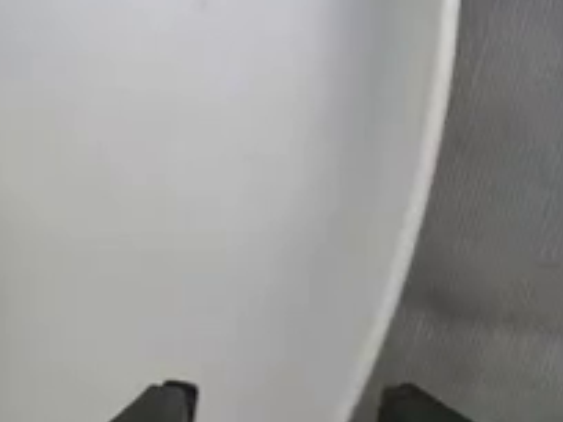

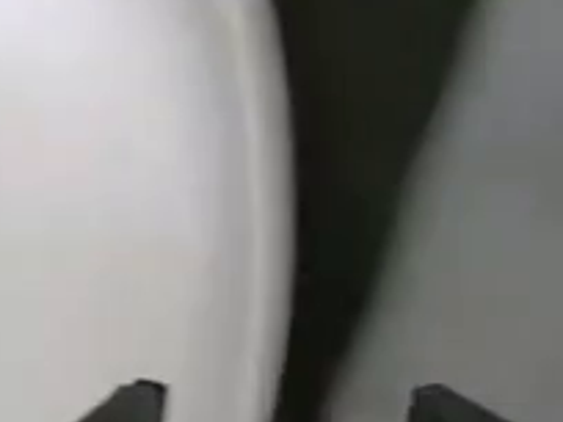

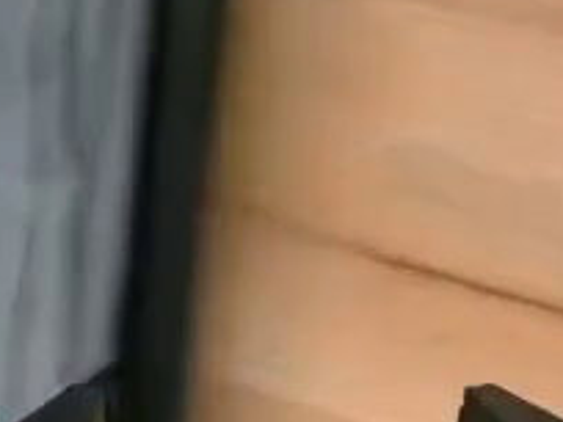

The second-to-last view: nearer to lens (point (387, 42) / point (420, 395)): point (420, 395)
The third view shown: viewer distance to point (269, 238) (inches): 7.5
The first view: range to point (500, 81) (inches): 4.6
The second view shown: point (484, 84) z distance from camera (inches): 5.6
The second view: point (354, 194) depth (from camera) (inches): 5.9
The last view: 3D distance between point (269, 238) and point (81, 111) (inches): 1.9
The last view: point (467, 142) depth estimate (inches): 6.8
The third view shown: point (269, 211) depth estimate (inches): 7.5
